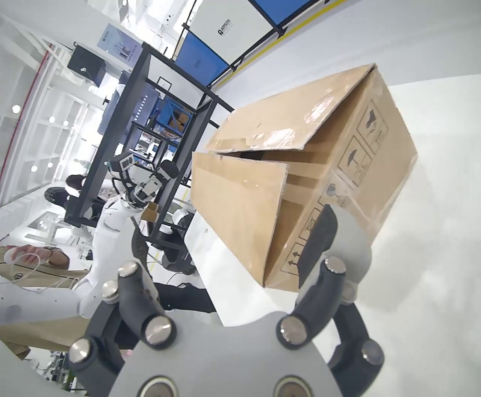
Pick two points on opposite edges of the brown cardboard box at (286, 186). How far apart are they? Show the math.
True size ~ 27.3 cm
Edges: (216, 232), (399, 114)
Apparent size = sqrt((399 - 216)**2 + (232 - 114)**2) = 218 px
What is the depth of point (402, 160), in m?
0.220
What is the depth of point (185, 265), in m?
1.656
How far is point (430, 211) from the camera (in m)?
0.208
